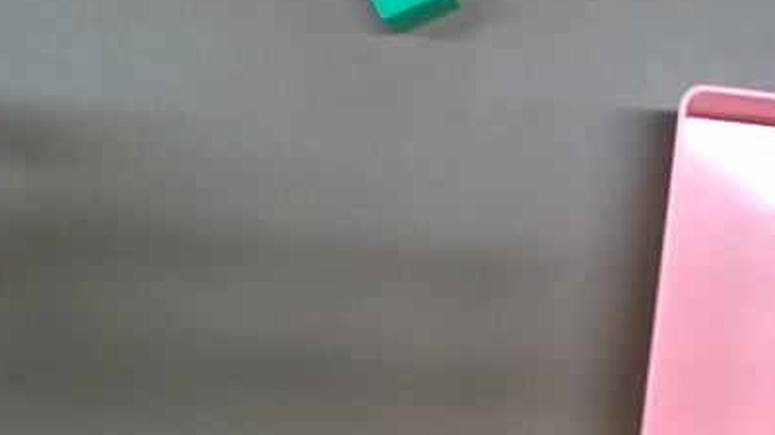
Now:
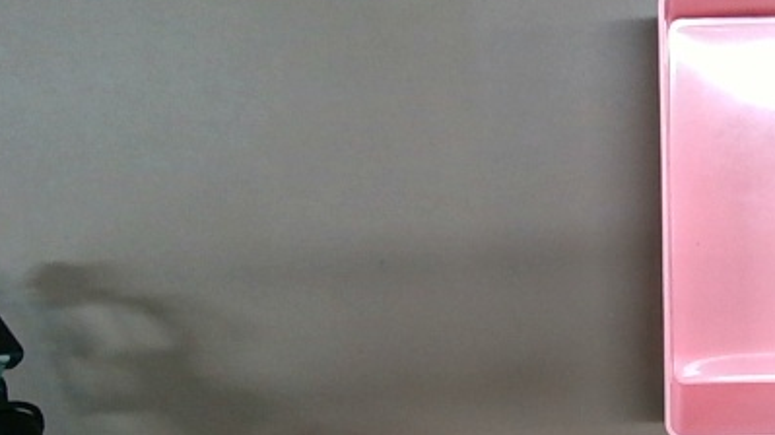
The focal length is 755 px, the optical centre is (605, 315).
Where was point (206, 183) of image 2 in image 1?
[151, 216]
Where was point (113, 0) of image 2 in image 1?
[74, 4]
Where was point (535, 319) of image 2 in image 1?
[497, 407]
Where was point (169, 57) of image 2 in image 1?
[130, 74]
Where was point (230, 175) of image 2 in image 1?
[179, 211]
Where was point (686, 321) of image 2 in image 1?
[658, 427]
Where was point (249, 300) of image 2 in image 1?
[181, 348]
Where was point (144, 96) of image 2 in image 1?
[94, 112]
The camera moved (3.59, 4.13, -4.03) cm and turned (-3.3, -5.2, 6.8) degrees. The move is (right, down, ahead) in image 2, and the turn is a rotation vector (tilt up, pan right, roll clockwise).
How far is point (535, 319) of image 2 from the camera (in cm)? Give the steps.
Match in image 1: (497, 407)
Lens distortion: small
Corrected for the turn = (497, 407) rotated by (3.3, 5.2, -6.8) degrees = (575, 371)
Shift in y = 371 - 319 = 52 px
Pixels from centre = 371 - 315 = 56 px
Depth = (focal length × move down - pixels from centre × move ahead) / shift = (755 × 4.13 - 56 × (-4.03)) / 52 = (3118.15 - (-225.68)) / 52 = 3343.83 / 52 = 64.3 cm
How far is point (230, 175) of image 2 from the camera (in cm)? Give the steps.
Match in image 1: (179, 211)
Lens distortion: small
Corrected for the turn = (179, 211) rotated by (3.3, 5.2, -6.8) degrees = (251, 218)
Shift in y = 218 - 175 = 43 px
Pixels from centre = 218 - 315 = -97 px
Depth = (focal length × move down - pixels from centre × move ahead) / shift = (755 × 4.13 - (-97) × (-4.03)) / 43 = (3118.15 - 390.91) / 43 = 2727.24 / 43 = 63.4 cm
